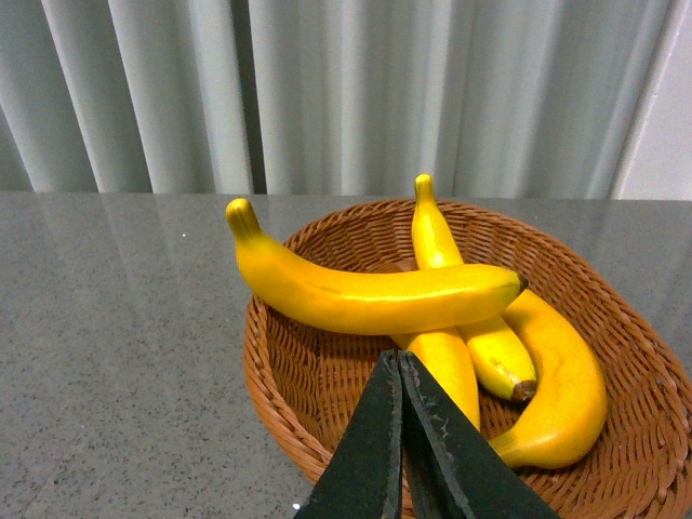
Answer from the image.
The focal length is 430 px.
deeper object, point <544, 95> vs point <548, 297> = point <544, 95>
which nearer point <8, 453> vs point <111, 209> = point <8, 453>
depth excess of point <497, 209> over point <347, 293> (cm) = 33.2
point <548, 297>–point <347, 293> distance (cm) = 18.5
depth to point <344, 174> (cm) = 65.2
